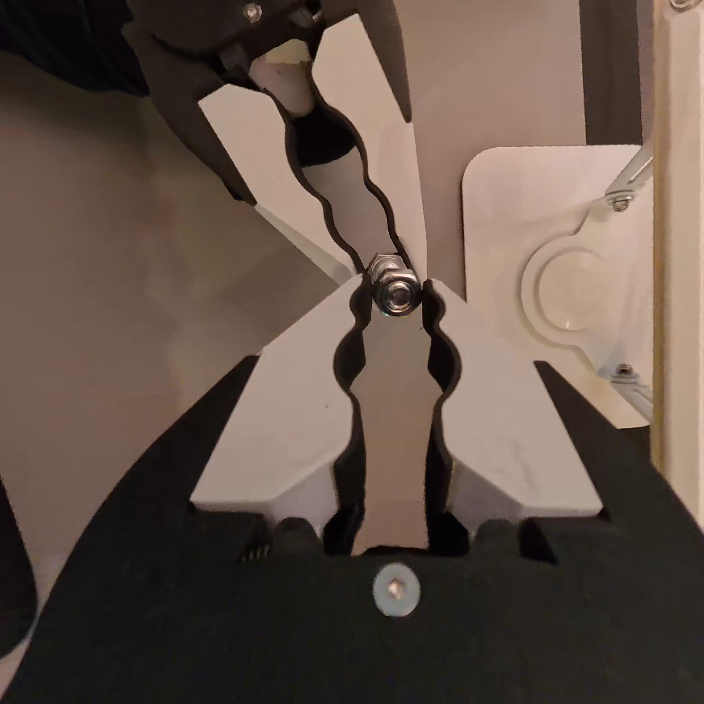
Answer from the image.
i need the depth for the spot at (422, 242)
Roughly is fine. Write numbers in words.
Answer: one hundred fifty-seven millimetres
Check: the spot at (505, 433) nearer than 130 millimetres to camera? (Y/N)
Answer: Y
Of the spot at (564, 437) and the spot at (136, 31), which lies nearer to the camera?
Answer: the spot at (564, 437)
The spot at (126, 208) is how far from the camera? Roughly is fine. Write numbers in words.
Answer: three hundred one millimetres
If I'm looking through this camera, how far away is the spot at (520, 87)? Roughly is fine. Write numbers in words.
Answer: two hundred seventy-nine millimetres
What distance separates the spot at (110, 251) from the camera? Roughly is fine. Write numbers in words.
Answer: three hundred five millimetres
